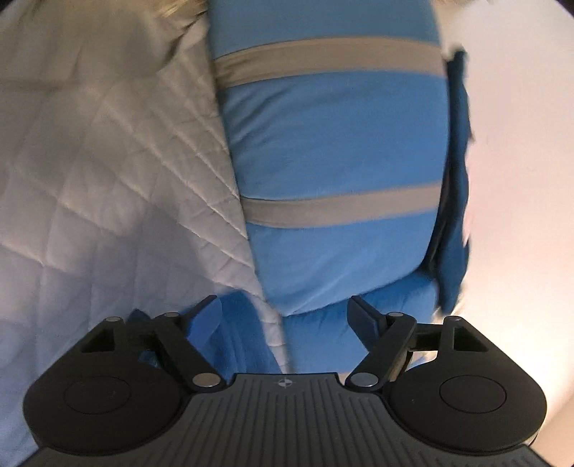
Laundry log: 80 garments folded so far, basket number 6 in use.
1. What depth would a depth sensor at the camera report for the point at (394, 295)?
0.458 m, roughly.
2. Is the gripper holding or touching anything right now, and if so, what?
Possibly some blue fabric by the left finger
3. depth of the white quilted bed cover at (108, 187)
0.157 m, roughly.
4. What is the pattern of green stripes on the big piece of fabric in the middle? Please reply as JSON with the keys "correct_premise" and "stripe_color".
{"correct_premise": false, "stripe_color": "grey"}
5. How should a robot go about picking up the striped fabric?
Pinch a loose edge or fold gently and lift slowly so the fabric doesn't slip or drag the quilted cover along.
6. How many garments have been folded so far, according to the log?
80 garments
